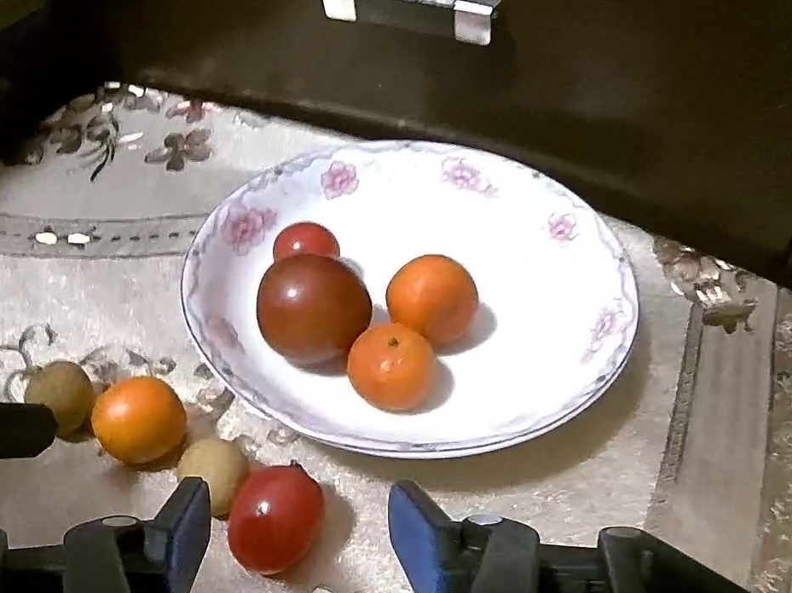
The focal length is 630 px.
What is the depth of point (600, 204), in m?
0.312
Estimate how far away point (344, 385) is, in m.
0.237
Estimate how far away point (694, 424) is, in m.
0.219
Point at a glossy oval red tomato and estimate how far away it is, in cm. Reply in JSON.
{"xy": [274, 517], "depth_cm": 18.5}
